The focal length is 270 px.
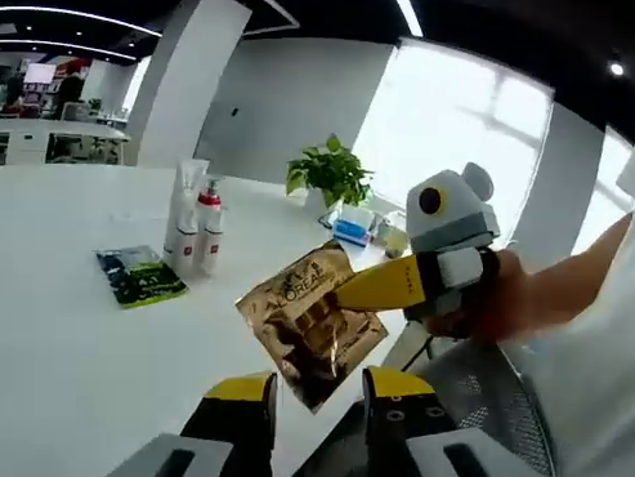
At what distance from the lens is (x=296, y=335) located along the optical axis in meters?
0.110

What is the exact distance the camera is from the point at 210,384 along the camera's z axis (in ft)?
0.771

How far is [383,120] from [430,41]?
3.399 feet

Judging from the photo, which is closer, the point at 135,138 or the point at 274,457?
the point at 274,457

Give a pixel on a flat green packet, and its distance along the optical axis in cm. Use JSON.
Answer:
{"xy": [141, 276], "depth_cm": 34.1}

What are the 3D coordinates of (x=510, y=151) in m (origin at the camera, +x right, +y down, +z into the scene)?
(1.689, -0.777, 1.862)

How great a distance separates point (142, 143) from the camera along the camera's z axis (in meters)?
2.081

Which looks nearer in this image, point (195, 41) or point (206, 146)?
point (195, 41)

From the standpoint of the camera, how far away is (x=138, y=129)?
2.104 m

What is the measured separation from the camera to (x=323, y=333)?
4.53 inches

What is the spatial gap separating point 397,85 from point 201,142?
2535mm

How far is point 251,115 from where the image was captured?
2938 millimetres

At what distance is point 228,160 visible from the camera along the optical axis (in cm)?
309.6

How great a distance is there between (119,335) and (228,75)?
12.445 feet

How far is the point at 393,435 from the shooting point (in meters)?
0.062

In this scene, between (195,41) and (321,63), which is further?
(321,63)

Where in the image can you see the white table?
(21, 359)

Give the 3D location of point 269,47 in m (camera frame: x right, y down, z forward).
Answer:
(-0.595, -2.440, 2.812)

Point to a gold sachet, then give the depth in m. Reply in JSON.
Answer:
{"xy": [309, 324], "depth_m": 0.113}

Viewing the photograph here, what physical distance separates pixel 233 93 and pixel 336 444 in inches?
144.28
